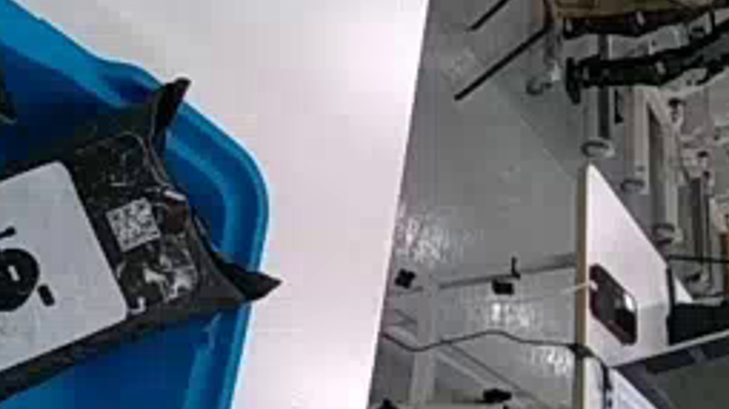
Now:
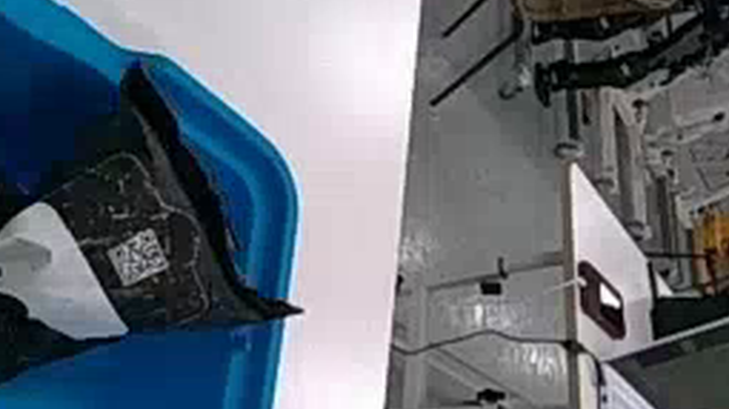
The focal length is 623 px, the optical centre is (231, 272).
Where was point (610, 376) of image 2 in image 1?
[617, 381]
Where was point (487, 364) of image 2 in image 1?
[501, 363]
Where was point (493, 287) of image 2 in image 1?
[504, 287]
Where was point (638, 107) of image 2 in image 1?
[674, 105]
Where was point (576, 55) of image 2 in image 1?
[609, 51]
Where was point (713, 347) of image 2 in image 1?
[725, 356]
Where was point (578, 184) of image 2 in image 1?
[595, 186]
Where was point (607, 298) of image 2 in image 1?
[621, 303]
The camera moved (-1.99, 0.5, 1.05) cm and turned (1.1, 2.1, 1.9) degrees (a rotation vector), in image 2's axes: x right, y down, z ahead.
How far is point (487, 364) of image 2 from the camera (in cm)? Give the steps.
Same point in image 1: (501, 363)
Lens distortion: small
Corrected for the turn = (501, 363) rotated by (-1.1, -2.1, -1.9) degrees = (478, 365)
Shift in x = 478 − 487 = -9 px, too small to triangulate
Depth ≈ 219.4 cm
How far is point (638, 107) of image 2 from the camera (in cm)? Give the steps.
Same point in image 1: (674, 105)
Lens distortion: small
Corrected for the turn = (674, 105) rotated by (-1.1, -2.1, -1.9) degrees = (633, 108)
Shift in x = 633 − 638 = -5 px, too small to triangulate
Depth ≈ 405.6 cm
